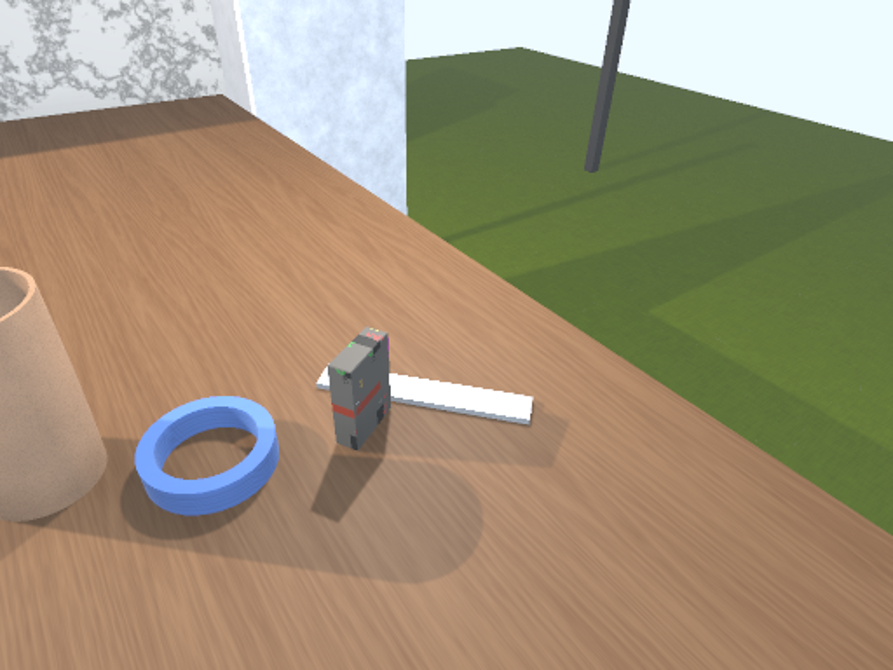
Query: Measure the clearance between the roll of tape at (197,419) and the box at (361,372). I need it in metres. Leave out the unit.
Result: 0.046
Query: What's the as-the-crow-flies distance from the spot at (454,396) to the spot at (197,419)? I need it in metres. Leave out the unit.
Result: 0.217
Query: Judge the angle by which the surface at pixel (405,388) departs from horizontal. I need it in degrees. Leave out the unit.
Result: 1
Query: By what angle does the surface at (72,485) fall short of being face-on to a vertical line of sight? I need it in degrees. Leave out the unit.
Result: 87
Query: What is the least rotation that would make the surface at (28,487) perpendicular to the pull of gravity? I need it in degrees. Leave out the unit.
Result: 87
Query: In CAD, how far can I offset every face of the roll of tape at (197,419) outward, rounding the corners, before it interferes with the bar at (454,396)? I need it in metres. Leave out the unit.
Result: 0.061
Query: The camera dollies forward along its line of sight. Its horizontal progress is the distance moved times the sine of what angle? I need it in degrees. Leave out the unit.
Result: 54
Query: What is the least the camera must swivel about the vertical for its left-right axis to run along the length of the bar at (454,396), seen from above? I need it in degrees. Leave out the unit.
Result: 12
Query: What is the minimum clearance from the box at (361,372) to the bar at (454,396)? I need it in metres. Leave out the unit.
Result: 0.005
